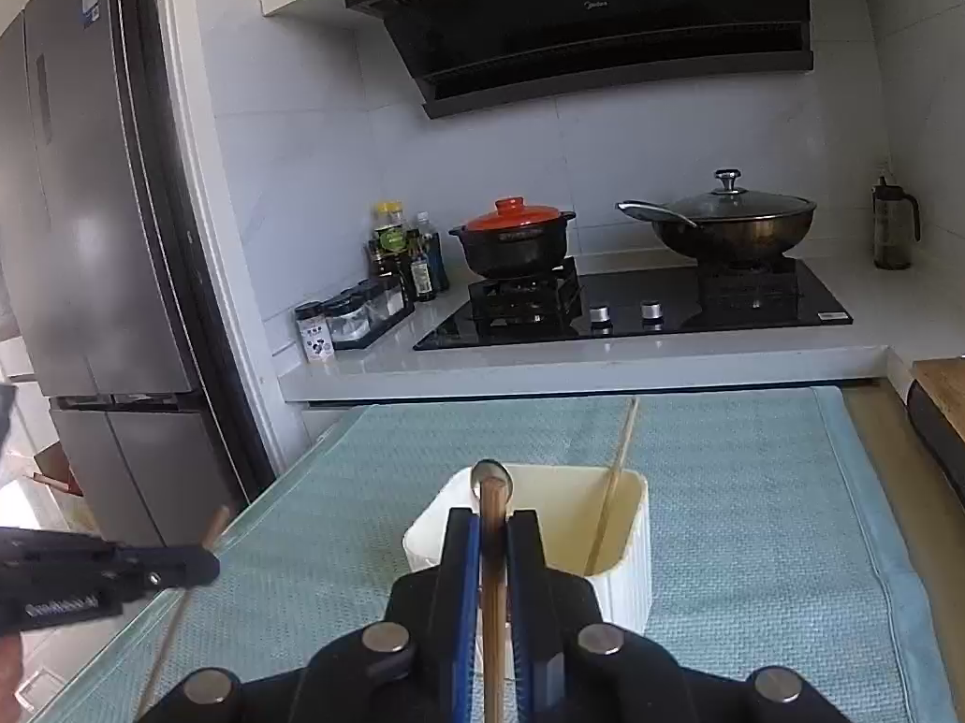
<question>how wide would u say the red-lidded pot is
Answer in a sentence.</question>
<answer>My estimate is 20.0 centimetres.</answer>
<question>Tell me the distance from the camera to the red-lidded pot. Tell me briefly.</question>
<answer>Estimated at 103.9 centimetres.</answer>
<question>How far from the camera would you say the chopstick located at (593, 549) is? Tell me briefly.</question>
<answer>Looks like 42.6 centimetres.</answer>
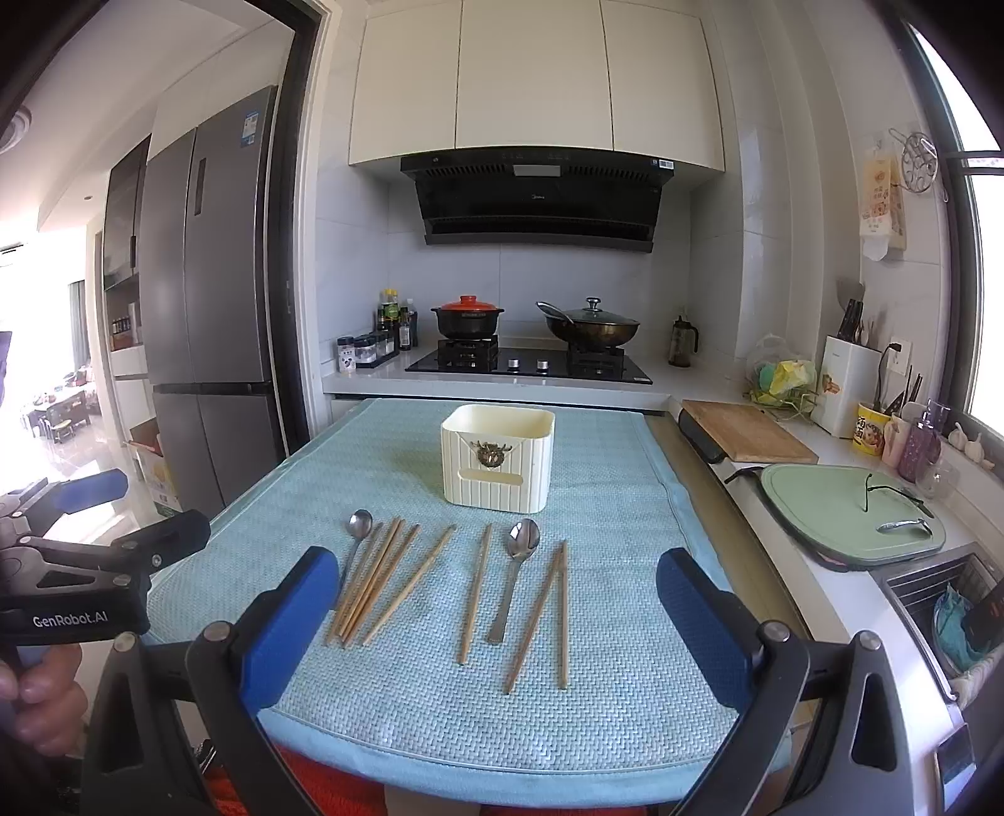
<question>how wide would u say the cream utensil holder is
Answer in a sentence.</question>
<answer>My estimate is 15.9 centimetres.</answer>
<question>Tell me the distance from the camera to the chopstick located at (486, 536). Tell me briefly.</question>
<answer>Estimated at 50.9 centimetres.</answer>
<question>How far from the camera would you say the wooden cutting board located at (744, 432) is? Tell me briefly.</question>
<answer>Looks like 66.8 centimetres.</answer>
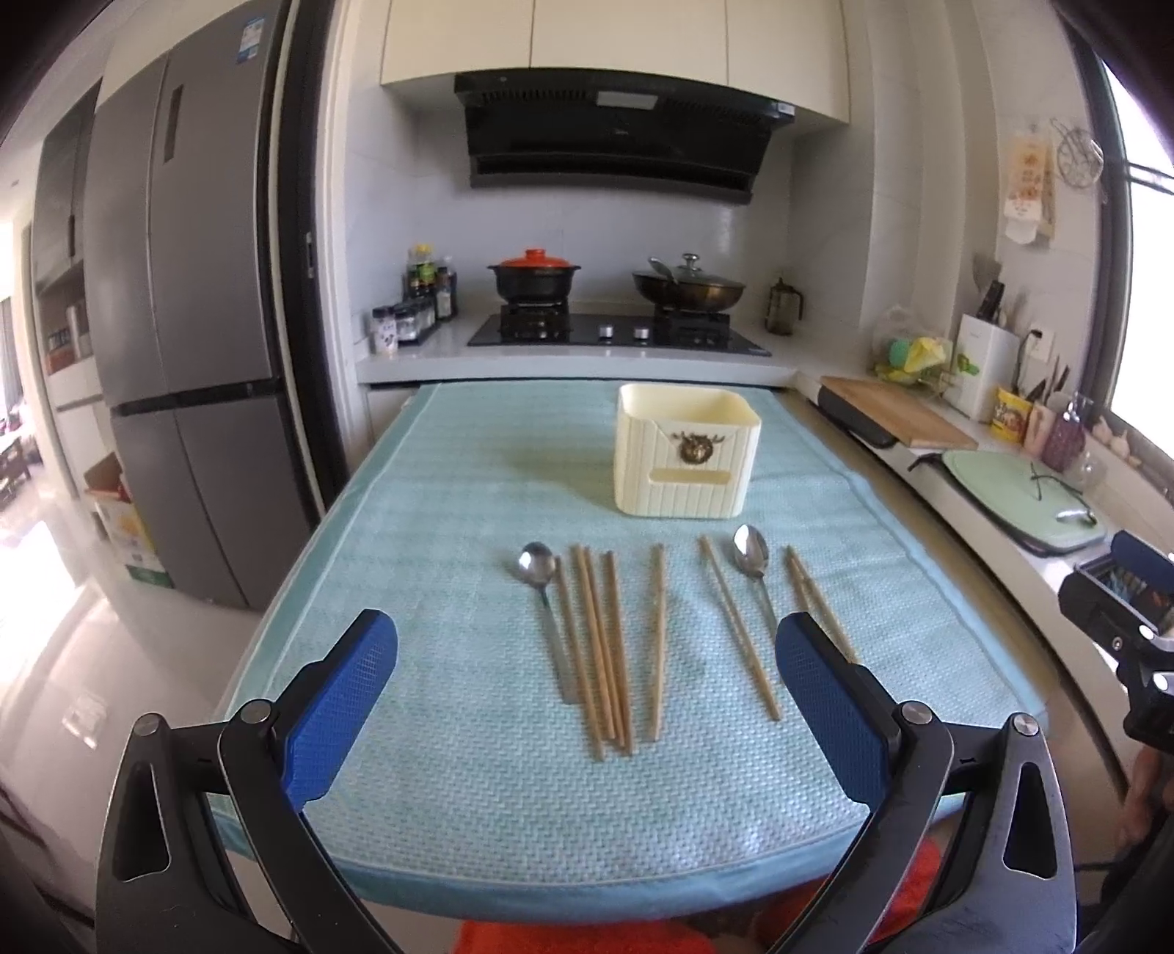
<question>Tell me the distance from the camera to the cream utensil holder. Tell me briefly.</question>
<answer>Estimated at 48.3 centimetres.</answer>
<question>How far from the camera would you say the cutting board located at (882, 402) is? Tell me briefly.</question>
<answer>Looks like 74.3 centimetres.</answer>
